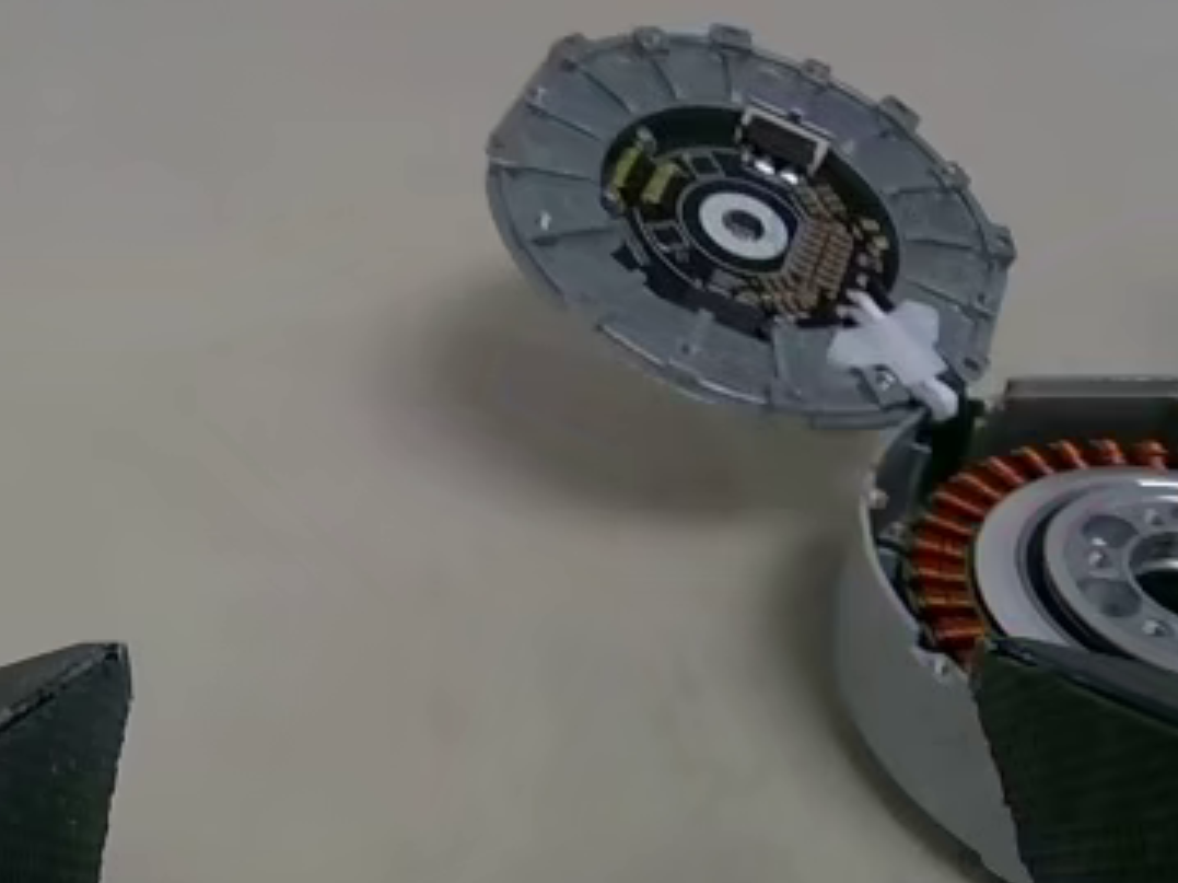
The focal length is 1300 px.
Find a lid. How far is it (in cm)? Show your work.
Pixel: (753, 224)
Edges: (510, 112), (990, 341)
Size in pixels = sqrt((990 - 510)^2 + (341 - 112)^2) = 532 px
Physical size: about 8.4 cm
Distance from the camera = focal length * physical size / size in pixels = 1300 * 8.4 / 532 = 20.5 cm
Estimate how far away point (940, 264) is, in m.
0.208
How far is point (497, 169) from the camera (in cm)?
20.4
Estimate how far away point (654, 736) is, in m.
0.180
